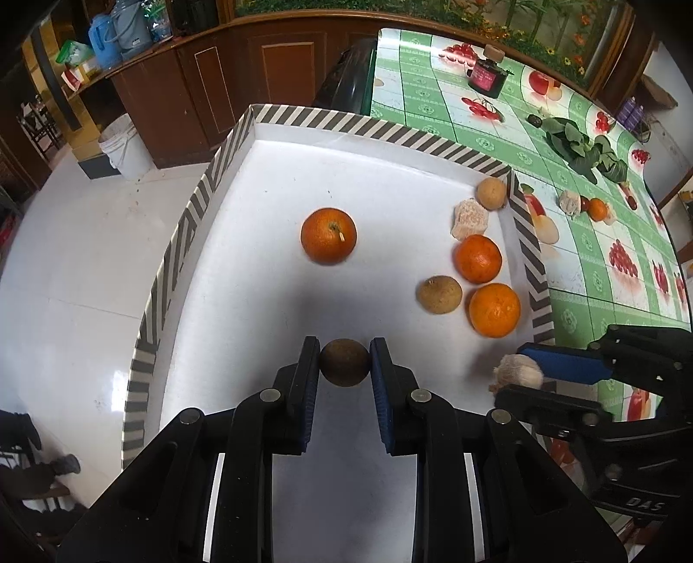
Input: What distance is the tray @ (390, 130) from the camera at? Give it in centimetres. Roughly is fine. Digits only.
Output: 18
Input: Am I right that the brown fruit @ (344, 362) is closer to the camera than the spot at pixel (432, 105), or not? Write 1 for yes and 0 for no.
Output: 1
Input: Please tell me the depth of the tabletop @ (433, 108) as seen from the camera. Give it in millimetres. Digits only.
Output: 270
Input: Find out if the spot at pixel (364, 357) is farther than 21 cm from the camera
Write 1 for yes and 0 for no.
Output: 0
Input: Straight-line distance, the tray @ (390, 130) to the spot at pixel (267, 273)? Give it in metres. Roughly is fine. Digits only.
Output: 0.14
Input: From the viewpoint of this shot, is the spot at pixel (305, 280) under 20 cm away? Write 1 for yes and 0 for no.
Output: 1
